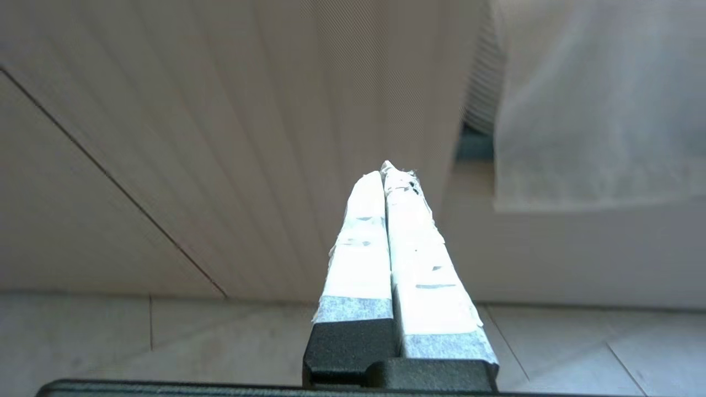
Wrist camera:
the spot at pixel column 107, row 150 depth (from camera): 41 cm
depth reading for the spot at pixel column 4, row 222: 57 cm
farther target (the spot at pixel column 177, row 102, the spot at pixel column 544, row 156): the spot at pixel column 544, row 156
the spot at pixel column 229, row 313 to the spot at pixel column 544, row 156 dist: 74 cm
distance the spot at pixel column 4, row 222 to the spot at pixel column 107, row 150: 34 cm
